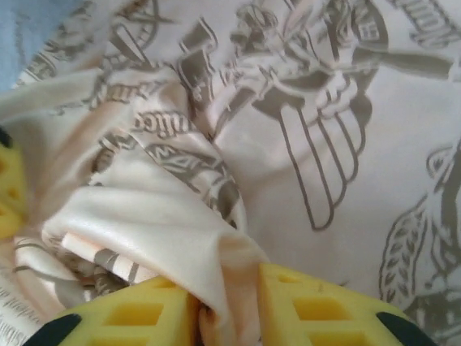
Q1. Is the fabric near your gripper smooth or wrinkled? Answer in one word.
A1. Wrinkled

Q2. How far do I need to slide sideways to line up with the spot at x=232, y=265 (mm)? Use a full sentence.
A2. Lining my fingers up with the spot at x=232, y=265 takes a sideways move of 1 mm to the right.

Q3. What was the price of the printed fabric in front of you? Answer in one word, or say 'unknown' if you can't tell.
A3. Unknown

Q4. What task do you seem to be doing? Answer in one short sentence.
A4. I seem to be grasping a piece of printed cloth, perhaps to move or fold it.

